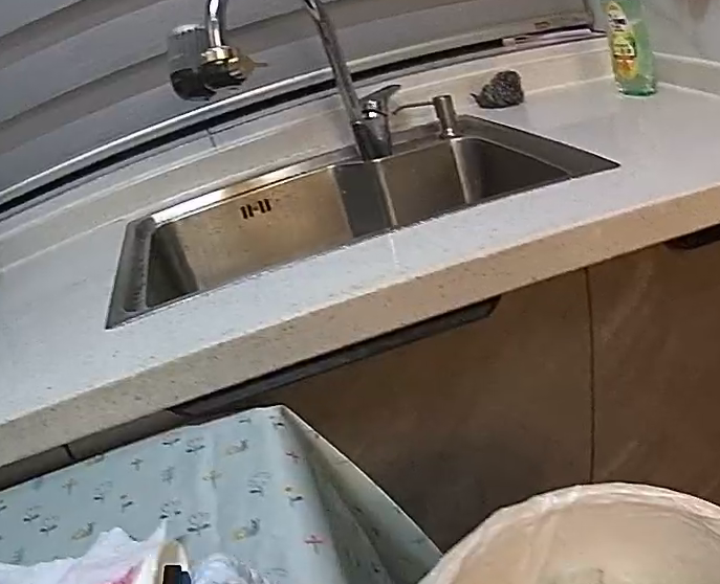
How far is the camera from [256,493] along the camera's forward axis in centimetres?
42.8

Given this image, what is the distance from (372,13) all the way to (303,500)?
0.897 metres

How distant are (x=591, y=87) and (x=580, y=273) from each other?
0.638 m

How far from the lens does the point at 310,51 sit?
1054 mm

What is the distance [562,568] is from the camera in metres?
0.400

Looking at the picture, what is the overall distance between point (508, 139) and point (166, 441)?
2.068ft

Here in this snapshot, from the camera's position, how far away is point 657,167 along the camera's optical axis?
655 millimetres

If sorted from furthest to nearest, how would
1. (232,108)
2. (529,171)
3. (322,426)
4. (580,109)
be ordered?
(232,108) > (580,109) > (529,171) > (322,426)

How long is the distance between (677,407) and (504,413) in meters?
0.249

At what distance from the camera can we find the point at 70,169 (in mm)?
998

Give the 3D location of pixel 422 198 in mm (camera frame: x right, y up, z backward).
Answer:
(99, 144, -993)

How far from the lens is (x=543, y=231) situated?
56.0 cm

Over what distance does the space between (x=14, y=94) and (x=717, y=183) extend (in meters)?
0.991

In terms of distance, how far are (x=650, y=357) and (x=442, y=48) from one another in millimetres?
686

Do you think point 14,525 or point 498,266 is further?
point 498,266

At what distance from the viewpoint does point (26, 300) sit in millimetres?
770

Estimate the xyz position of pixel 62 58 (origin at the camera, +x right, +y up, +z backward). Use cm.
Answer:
(-44.9, 40.2, -93.2)

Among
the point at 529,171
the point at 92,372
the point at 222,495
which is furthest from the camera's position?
the point at 529,171

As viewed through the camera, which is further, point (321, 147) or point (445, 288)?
point (321, 147)

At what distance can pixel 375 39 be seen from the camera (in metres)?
1.076

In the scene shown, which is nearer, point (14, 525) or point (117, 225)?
point (14, 525)

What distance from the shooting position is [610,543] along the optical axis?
15.42 inches

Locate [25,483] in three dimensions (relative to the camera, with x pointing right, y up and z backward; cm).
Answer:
(-29.5, -16.5, -50.4)
